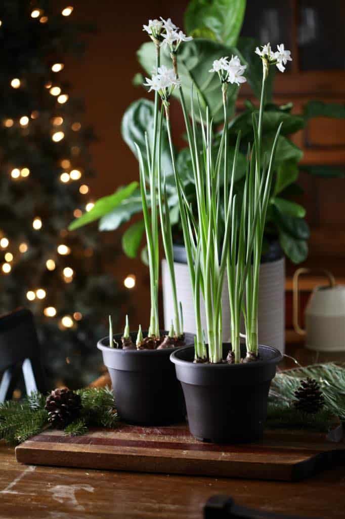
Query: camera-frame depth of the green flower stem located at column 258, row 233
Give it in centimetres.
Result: 145.8 centimetres
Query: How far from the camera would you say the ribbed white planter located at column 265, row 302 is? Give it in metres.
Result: 1.970 metres
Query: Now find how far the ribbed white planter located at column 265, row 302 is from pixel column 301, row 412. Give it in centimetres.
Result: 46.4 centimetres
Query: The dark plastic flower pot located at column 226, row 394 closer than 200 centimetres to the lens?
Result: Yes
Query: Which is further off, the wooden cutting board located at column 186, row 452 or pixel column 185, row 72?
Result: Pixel column 185, row 72
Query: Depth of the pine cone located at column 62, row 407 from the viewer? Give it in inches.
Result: 60.2 inches
